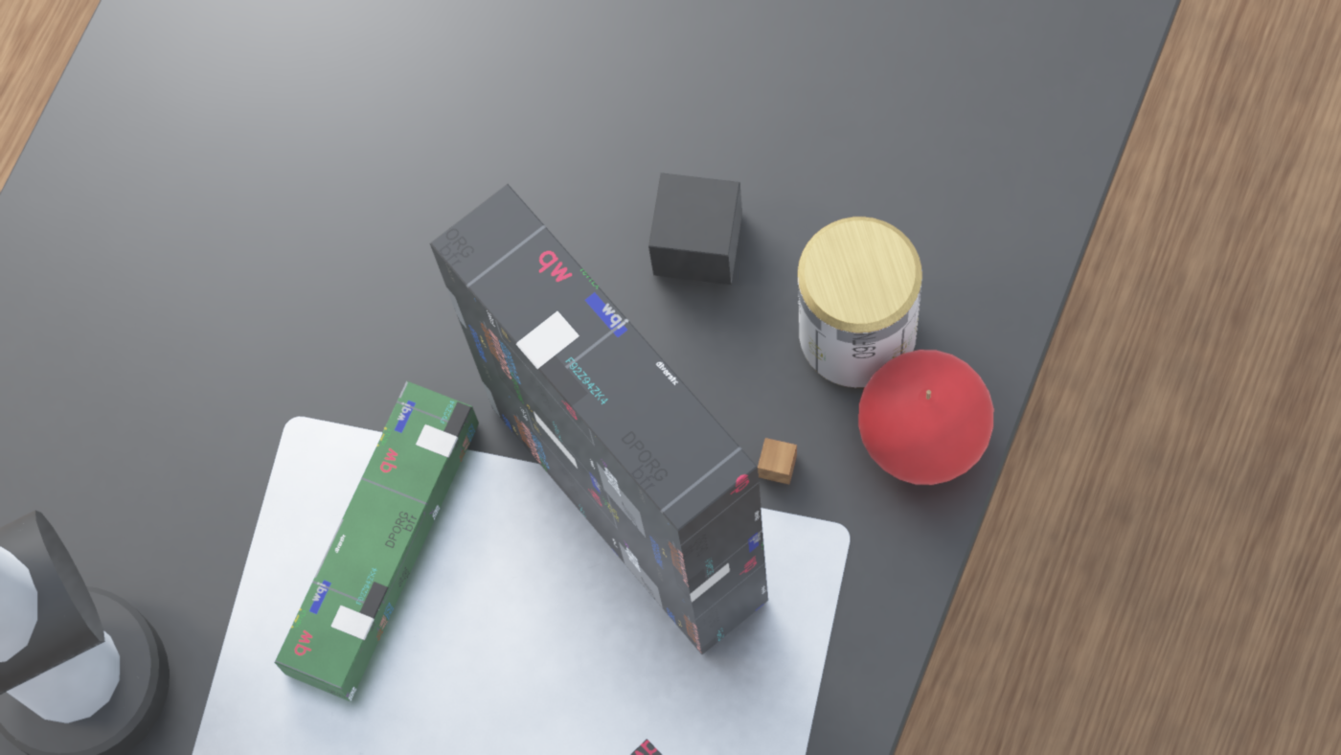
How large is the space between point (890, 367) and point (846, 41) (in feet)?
0.85

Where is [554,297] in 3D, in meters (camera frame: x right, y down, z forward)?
(-0.061, -0.042, 1.376)

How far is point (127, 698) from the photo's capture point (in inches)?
61.88

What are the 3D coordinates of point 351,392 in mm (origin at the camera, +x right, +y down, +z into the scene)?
(-204, 9, 1665)

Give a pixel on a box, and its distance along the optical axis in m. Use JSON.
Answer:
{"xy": [607, 419], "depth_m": 1.352}

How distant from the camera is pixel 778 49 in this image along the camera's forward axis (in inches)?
68.00

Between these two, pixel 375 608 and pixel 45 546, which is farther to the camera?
pixel 375 608

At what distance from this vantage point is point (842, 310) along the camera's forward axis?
1.55m

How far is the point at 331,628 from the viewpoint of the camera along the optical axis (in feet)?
5.18

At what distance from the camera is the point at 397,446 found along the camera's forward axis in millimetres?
1613

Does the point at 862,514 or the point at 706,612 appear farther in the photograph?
the point at 862,514

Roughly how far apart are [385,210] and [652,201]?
0.574 feet

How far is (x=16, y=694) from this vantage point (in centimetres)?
149.8

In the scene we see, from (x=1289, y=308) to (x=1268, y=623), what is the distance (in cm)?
30.7

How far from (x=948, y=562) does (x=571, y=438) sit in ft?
0.97

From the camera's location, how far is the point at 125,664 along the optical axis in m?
1.58

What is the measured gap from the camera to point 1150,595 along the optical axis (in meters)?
2.38

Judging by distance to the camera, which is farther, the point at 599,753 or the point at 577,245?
the point at 577,245
